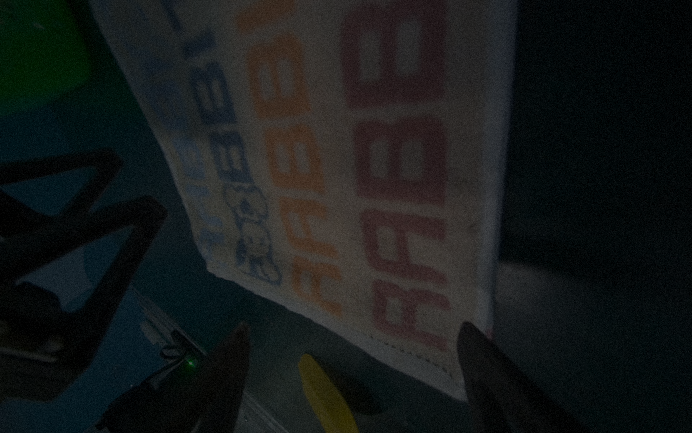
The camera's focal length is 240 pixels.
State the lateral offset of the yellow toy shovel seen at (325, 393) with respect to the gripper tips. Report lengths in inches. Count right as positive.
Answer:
-0.7
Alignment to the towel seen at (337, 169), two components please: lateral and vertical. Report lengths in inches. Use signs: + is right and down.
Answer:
[-0.1, -1.8]
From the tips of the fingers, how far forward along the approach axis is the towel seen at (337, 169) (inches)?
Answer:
2.3
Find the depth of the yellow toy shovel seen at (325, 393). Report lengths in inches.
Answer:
8.0
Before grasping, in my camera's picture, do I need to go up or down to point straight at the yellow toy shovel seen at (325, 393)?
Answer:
down
